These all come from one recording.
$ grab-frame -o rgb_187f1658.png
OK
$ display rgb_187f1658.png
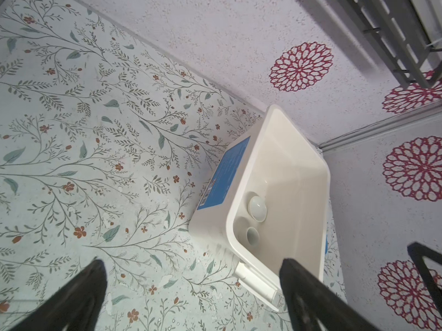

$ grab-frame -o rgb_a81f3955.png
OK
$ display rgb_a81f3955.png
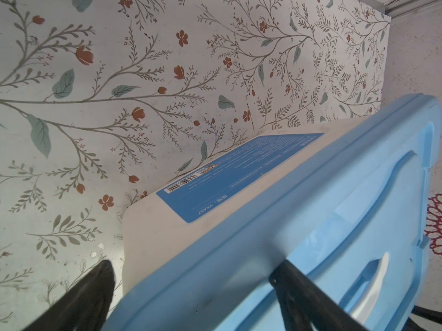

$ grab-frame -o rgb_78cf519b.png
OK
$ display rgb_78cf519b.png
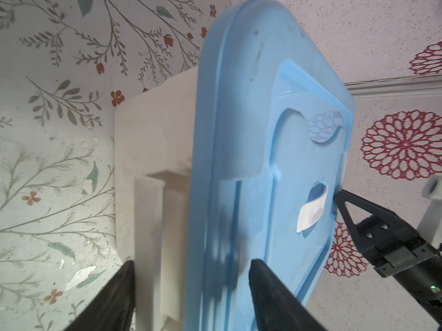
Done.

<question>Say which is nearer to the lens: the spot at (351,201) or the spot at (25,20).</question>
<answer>the spot at (25,20)</answer>
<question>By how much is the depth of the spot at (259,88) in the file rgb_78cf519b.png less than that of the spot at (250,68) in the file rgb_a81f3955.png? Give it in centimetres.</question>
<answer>21.9 cm</answer>
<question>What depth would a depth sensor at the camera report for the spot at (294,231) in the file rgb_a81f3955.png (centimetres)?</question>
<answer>~9.1 cm</answer>
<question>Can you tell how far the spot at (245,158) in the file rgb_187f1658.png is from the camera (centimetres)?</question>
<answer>~37.9 cm</answer>
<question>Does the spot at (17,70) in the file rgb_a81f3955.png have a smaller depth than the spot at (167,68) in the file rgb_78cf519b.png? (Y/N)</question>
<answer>Y</answer>
